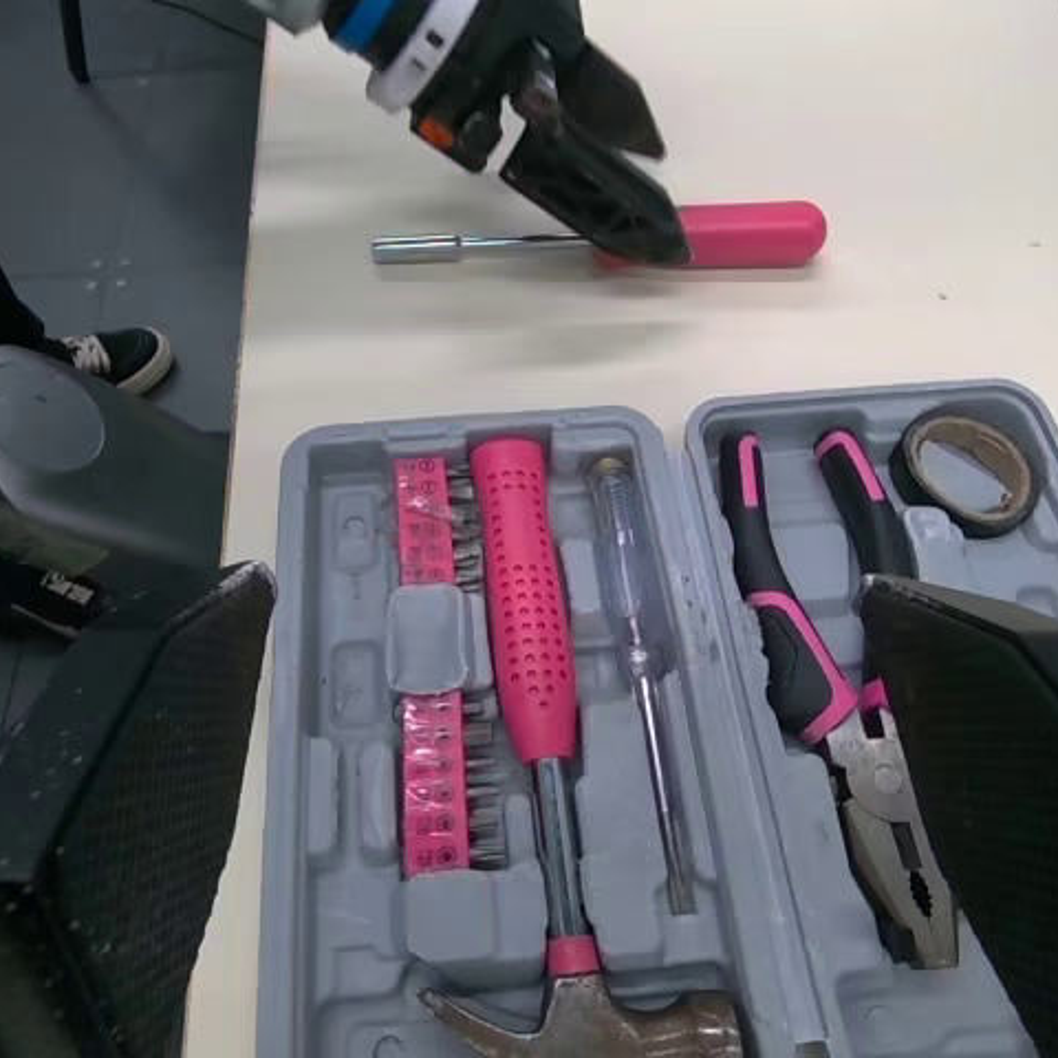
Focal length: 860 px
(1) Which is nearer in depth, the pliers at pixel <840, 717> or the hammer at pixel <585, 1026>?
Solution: The hammer is in front.
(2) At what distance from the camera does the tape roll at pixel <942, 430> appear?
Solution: It's roughly 282 millimetres from the lens.
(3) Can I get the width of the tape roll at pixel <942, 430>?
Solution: My estimate is 44 millimetres.
